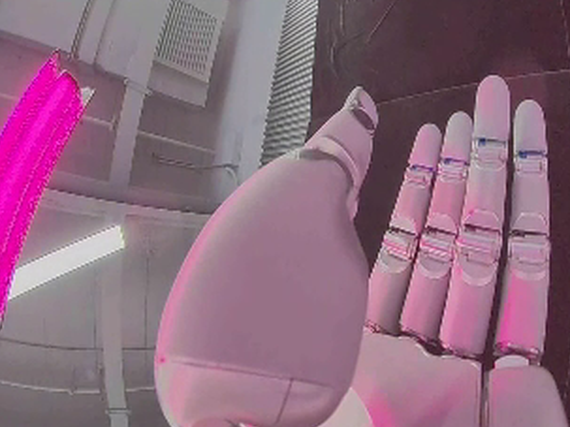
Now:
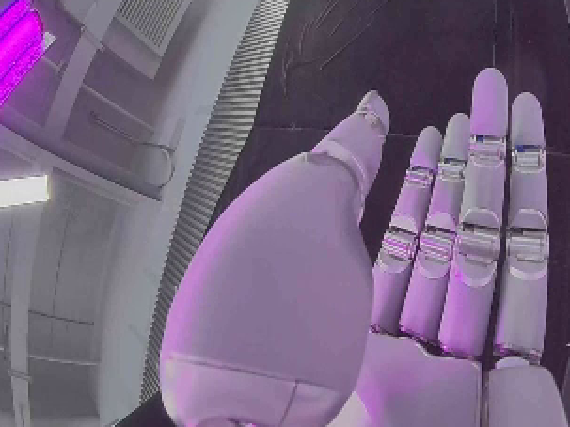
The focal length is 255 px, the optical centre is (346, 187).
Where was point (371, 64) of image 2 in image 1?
[423, 19]
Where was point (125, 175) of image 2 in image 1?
[194, 203]
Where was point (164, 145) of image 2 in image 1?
[227, 164]
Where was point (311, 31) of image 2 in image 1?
[350, 5]
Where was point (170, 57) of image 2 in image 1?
[215, 80]
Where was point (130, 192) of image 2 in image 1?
[203, 216]
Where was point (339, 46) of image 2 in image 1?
[384, 11]
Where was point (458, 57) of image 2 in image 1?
out of view
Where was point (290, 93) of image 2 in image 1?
[343, 75]
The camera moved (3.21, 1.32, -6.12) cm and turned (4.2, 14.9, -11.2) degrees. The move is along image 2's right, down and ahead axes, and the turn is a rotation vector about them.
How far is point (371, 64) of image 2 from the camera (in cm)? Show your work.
Same point in image 1: (423, 19)
Lens distortion: too large to triangulate
Depth ≈ 92.4 cm
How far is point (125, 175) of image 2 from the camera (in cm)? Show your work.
Same point in image 1: (194, 203)
Lens distortion: too large to triangulate
Depth ≈ 153.8 cm
